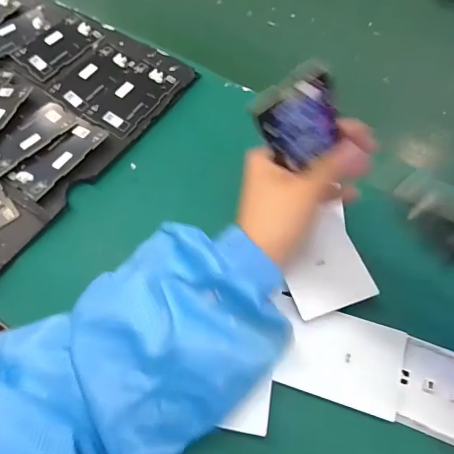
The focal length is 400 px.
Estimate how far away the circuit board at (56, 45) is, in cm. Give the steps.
Endpoints: (27, 69), (91, 26)
Physical size ≈ 9.5 cm
Apparent size = √((91 - 27)² + (69 - 26)²) = 77 px
Distance = focal length × physical size / apparent size = 400 × 9.5 / 77 = 49.4 cm
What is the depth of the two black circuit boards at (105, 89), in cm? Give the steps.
Endpoints: (48, 91), (178, 82)
Physical size ≈ 14.8 cm
Apparent size = √((178 - 48)² + (91 - 82)²) = 130 px
Distance = focal length × physical size / apparent size = 400 × 14.8 / 130 = 45.5 cm
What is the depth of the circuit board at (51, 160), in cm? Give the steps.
Endpoints: (20, 191), (95, 125)
Physical size ≈ 10.2 cm
Apparent size = √((95 - 20)² + (191 - 125)²) = 100 px
Distance = focal length × physical size / apparent size = 400 × 10.2 / 100 = 40.8 cm
